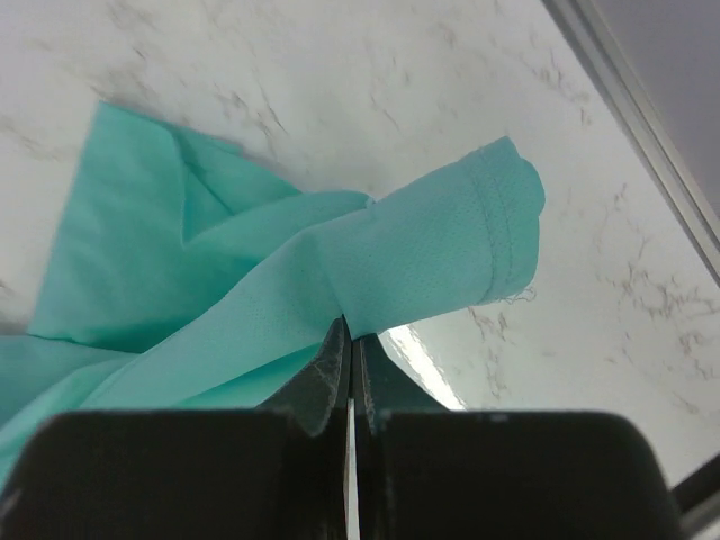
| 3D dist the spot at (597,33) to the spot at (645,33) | 0.032 meters |
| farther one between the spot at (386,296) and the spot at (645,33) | the spot at (645,33) |
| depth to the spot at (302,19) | 0.287 meters |
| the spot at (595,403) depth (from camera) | 0.306 meters |
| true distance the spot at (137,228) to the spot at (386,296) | 0.198 meters |
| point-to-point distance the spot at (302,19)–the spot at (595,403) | 0.330 meters |
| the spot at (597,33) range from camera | 0.306 meters |
